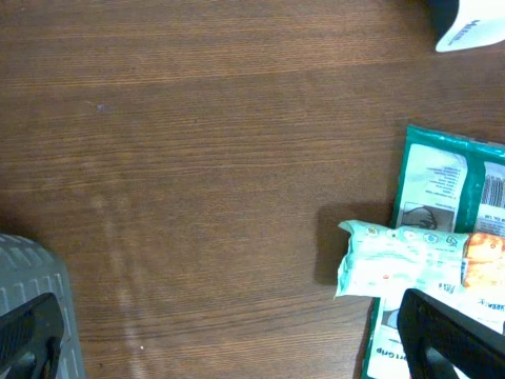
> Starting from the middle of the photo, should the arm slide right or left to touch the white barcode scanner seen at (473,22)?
Right.
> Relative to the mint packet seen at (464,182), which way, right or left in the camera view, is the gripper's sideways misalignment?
Left.
